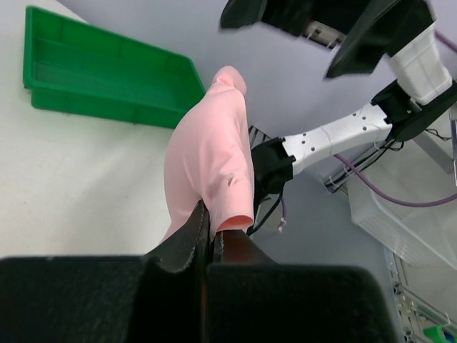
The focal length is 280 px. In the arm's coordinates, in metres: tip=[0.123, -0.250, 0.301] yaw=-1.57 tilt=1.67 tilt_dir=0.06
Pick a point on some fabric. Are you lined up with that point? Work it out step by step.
Fabric: pixel (208, 161)
Going straight down, the gripper lands at: (216, 206)
Error right in the image ~ -0.017 m
Error up in the image ~ 0.003 m
Image right, in the arm's axes = (cos(yaw), sin(yaw)) = (cos(-1.57), sin(-1.57)) = (0.001, -1.000)
Image up, in the arm's axes = (-sin(yaw), cos(yaw)) = (1.000, 0.001)
Move = error right * image right + error up * image up = -0.017 * (0.001, -1.000) + 0.003 * (1.000, 0.001) = (0.003, 0.017) m
Target = tip + move = (0.123, -0.250) + (0.003, 0.017) = (0.126, -0.233) m
Length of the move = sqrt(0.003**2 + 0.017**2) = 0.017 m
Lined up (within 0.02 m)? 0.017 < 0.02, so yes
